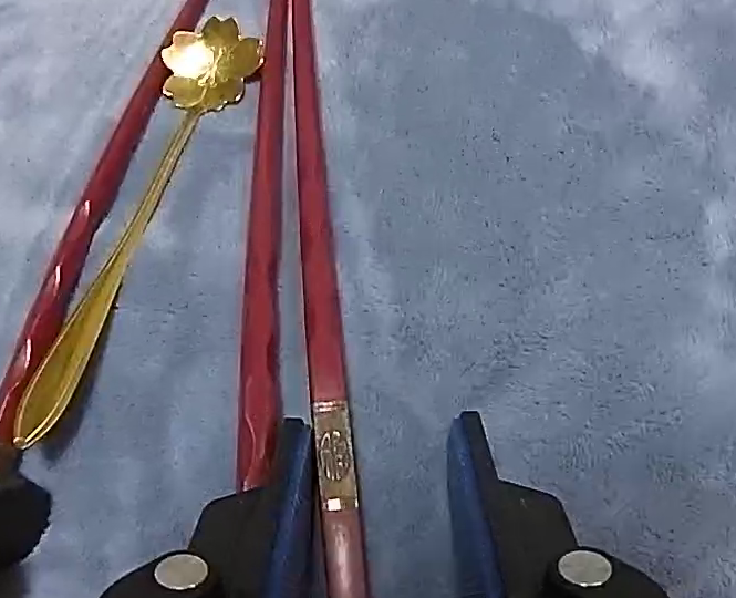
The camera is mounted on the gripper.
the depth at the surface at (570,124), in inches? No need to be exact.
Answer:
about 6 inches
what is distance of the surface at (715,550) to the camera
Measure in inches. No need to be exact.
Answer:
about 4 inches
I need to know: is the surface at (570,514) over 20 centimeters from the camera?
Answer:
no
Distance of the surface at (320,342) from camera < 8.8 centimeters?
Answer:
no
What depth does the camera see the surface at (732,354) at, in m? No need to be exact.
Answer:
about 0.12 meters
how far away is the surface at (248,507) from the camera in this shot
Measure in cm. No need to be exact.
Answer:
about 10 centimeters
